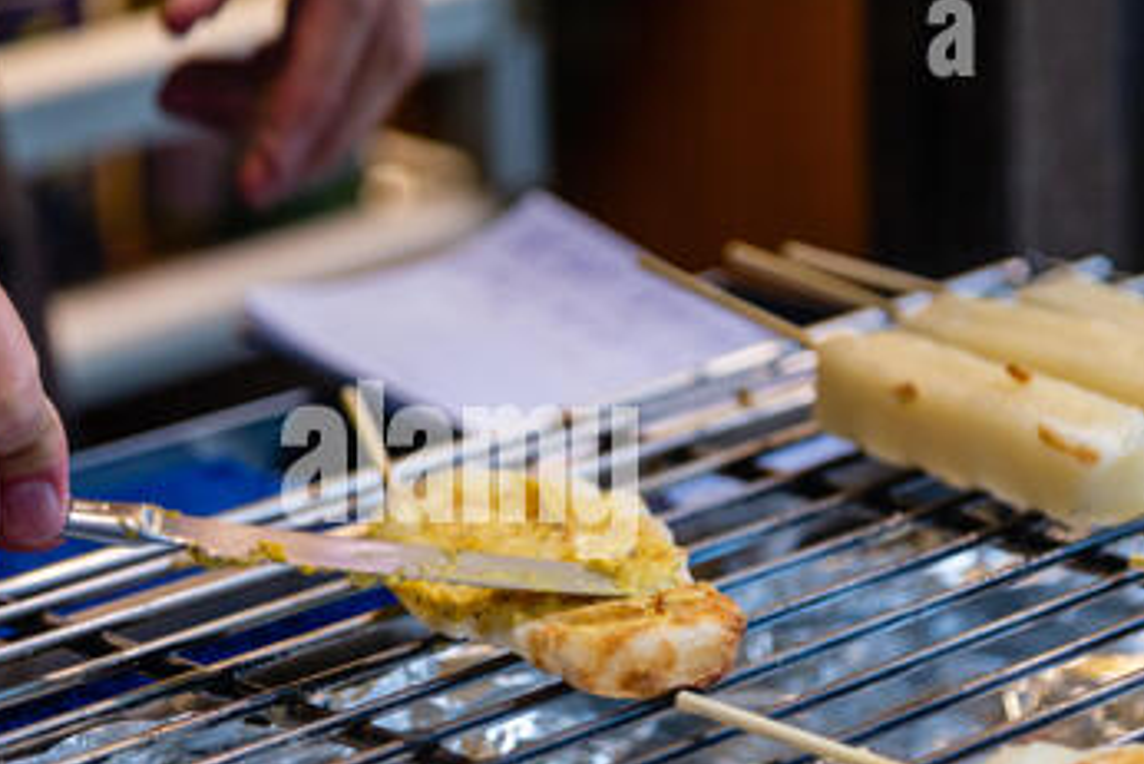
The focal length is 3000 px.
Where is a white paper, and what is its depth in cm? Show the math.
Location: (507, 322)
Edge pixels: (256, 322), (758, 329)
Span in the image = sqrt((758 - 256)**2 + (329 - 322)**2) = 502 px
Real span ~ 19.1 cm
Depth = focal length * real span / span in the image = 3000 * 19.1 / 502 = 114.1 cm
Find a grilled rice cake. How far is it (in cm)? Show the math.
Location: (570, 623)
Edge pixels: (395, 504), (732, 656)
Span in the image = sqrt((732 - 395)**2 + (656 - 504)**2) = 370 px
Real span ~ 10.0 cm
Depth = focal length * real span / span in the image = 3000 * 10.0 / 370 = 81.1 cm
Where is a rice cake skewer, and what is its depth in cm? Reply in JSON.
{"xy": [973, 421], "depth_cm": 87.8}
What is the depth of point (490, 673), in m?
0.800
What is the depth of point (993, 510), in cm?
88.4
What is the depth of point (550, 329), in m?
1.136
